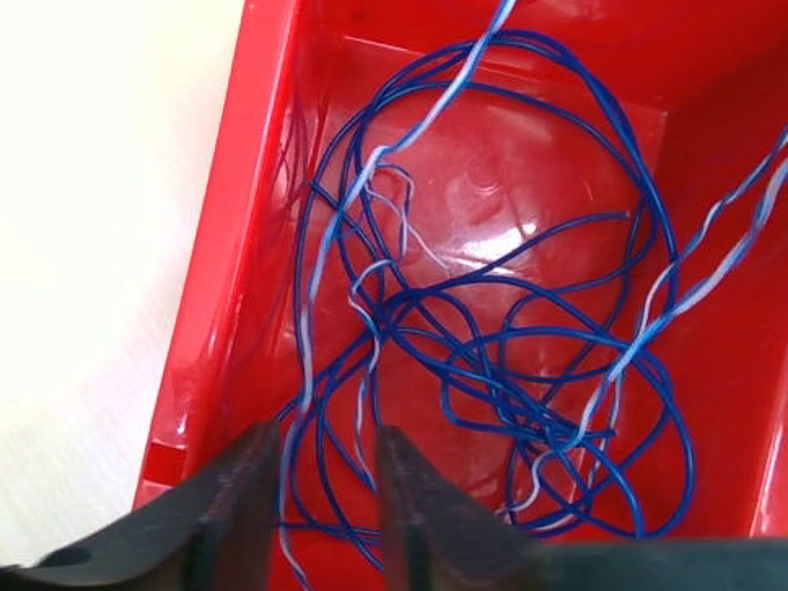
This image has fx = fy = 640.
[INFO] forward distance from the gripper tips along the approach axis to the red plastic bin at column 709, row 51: 2.7 in.
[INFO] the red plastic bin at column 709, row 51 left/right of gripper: Right.
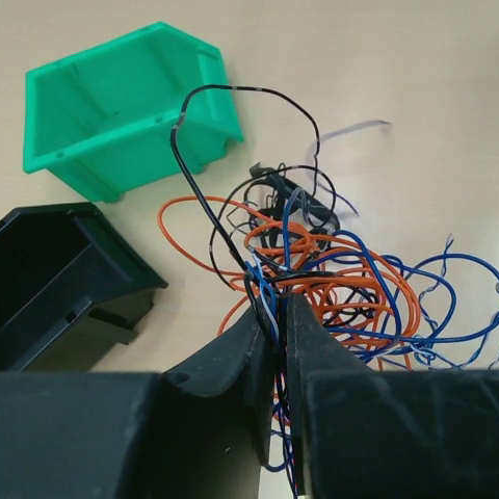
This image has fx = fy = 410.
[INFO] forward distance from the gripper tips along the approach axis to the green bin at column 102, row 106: 12.2 in.
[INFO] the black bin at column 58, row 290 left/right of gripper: Left.
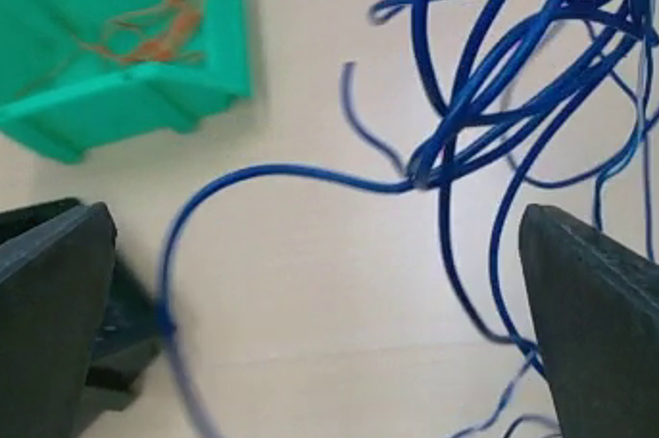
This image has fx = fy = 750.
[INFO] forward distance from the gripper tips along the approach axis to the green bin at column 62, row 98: 8.7 in.
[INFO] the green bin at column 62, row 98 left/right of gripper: Left.
